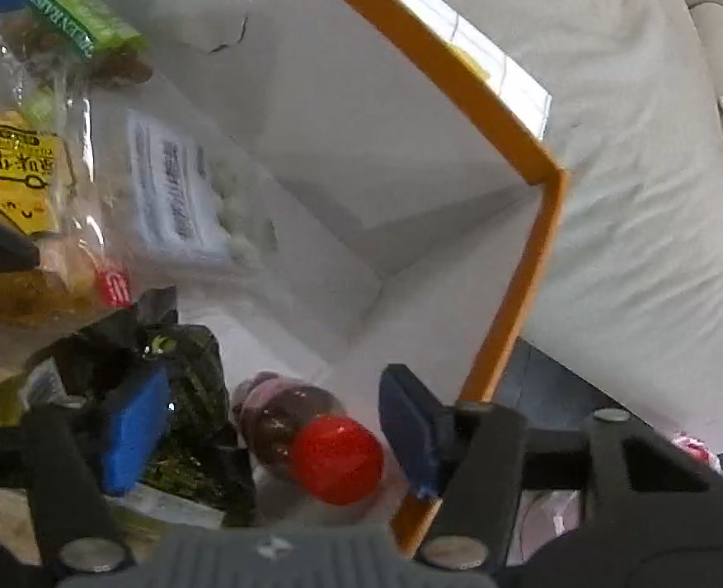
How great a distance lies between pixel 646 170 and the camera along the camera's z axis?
0.547 m

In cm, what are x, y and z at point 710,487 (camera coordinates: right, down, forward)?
(4.7, 2.7, 7.0)

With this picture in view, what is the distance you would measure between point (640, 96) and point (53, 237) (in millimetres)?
553

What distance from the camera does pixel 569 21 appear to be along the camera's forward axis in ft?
1.666

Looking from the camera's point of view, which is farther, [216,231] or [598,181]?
[598,181]

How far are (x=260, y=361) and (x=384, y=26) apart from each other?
13.8 cm

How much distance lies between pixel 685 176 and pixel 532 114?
250mm

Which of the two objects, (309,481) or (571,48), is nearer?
(309,481)

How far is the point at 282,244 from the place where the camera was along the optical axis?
270 millimetres

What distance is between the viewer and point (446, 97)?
20.8 centimetres

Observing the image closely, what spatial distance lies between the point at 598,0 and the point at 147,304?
57.7 centimetres

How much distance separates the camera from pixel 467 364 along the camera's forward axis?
0.176 metres

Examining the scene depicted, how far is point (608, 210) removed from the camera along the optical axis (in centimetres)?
56.5

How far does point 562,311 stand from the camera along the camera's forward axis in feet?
2.146

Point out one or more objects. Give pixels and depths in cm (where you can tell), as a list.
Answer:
- green packet (87, 17): 20.1 cm
- dark packet (180, 419)
- red cap (314, 434): 15.2 cm
- orange-rimmed white box (417, 21): 19.2 cm

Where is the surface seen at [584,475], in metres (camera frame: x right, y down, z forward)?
(0.034, 0.028, 0.088)

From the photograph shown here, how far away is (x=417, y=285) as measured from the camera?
0.252 metres

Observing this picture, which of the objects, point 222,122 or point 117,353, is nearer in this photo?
point 117,353
